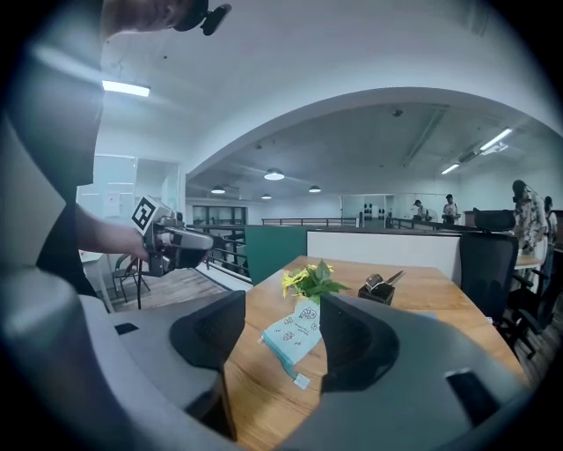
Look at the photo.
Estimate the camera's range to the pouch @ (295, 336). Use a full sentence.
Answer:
The distance from the camera to the pouch @ (295, 336) is 0.29 metres.
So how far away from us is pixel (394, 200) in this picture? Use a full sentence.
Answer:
The z-distance from the camera to pixel (394, 200) is 4.37 metres.
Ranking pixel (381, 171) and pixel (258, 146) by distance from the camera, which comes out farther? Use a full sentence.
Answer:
Of pixel (381, 171) and pixel (258, 146), the one sitting further away is pixel (381, 171).
